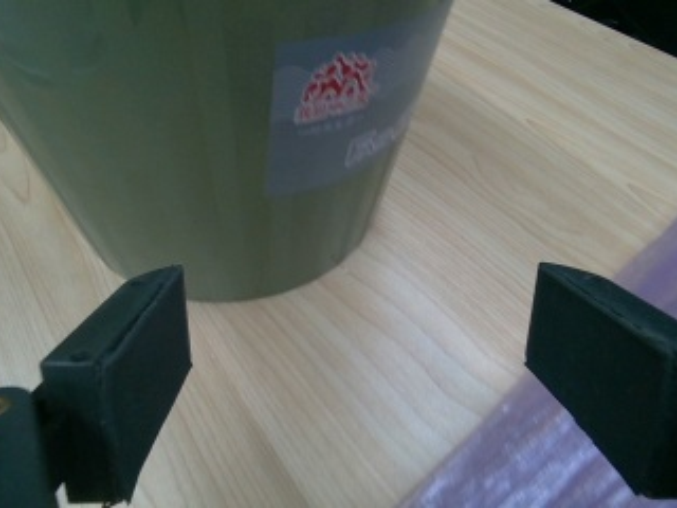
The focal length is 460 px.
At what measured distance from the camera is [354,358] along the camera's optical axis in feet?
0.644

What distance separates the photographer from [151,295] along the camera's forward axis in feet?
0.258

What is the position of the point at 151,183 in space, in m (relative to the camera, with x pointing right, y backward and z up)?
(-0.060, -0.144, 0.023)

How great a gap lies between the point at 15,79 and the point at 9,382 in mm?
119

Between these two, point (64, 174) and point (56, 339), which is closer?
point (64, 174)

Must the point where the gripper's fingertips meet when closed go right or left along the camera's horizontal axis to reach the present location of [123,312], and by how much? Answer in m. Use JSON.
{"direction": "left", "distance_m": 0.038}

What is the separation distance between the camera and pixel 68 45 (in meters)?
0.107

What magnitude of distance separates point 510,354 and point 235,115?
154mm

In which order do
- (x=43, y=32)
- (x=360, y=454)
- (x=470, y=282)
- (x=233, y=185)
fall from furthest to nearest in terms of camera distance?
(x=470, y=282), (x=360, y=454), (x=233, y=185), (x=43, y=32)

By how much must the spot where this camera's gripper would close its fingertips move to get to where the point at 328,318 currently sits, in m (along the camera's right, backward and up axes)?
(-0.008, -0.095, -0.022)

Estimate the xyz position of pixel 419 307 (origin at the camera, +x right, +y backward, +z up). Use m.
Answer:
(0.037, -0.215, -0.025)

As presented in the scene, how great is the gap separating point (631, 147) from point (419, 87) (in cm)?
21.0

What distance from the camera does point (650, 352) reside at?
6.7 centimetres

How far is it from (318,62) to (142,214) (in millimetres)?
81

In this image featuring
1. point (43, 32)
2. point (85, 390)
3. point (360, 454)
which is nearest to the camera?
point (85, 390)

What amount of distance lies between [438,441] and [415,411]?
0.014 metres

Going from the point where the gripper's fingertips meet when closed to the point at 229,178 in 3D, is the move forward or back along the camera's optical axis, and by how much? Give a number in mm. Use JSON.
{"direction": "forward", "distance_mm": 34}

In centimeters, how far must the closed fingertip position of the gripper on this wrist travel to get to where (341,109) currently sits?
5.8

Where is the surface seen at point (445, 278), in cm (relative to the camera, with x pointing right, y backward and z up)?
(5.2, -22.7, -1.2)

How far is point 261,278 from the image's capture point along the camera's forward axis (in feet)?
0.643

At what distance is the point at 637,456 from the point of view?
0.069 metres

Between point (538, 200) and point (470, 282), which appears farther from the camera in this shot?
point (538, 200)

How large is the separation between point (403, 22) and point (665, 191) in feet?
0.775

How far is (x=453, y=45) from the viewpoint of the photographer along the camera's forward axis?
1.231 feet

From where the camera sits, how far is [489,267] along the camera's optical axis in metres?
0.234

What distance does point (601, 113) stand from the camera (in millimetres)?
331

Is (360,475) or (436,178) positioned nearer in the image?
(360,475)
